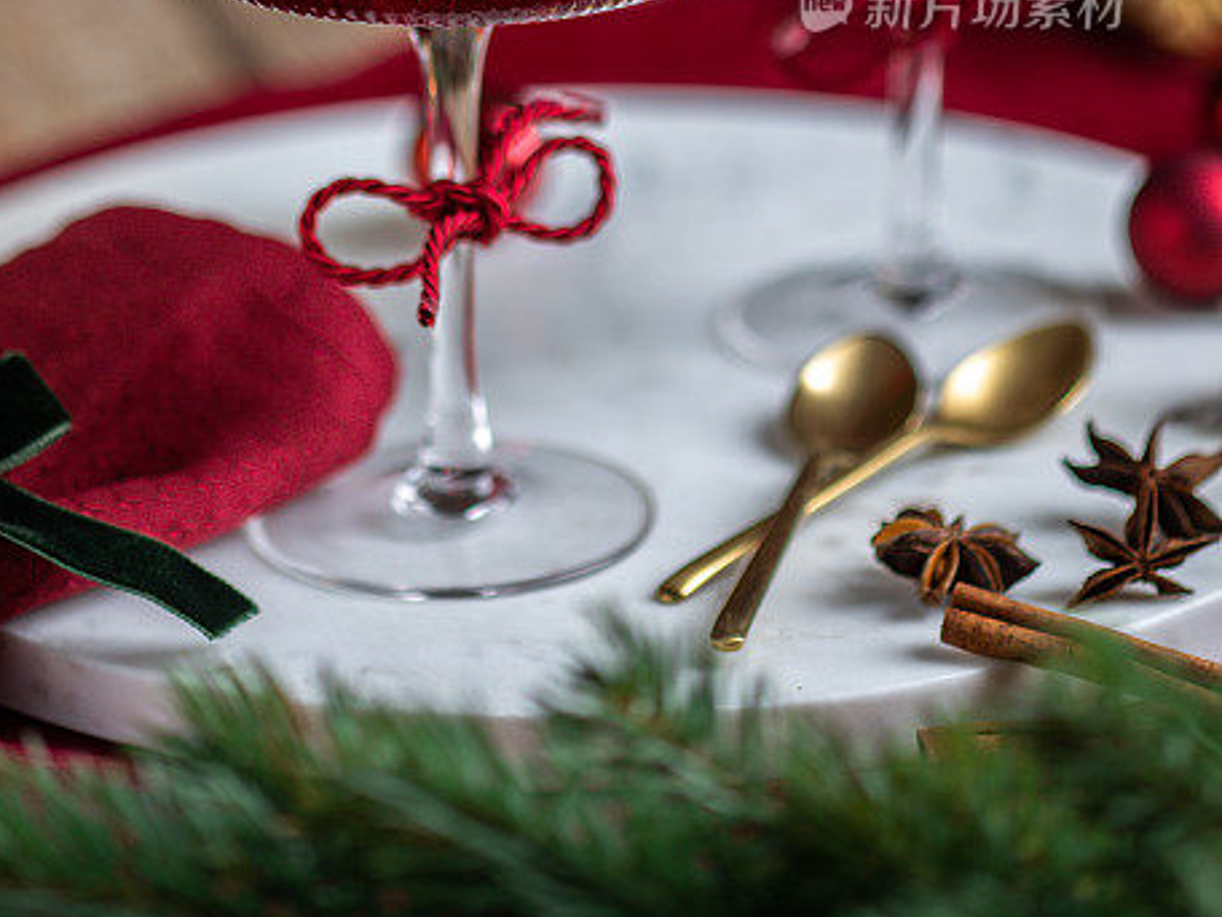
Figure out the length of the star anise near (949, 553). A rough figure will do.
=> Approximately 3 cm.
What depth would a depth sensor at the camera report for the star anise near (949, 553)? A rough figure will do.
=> 67 cm or so.
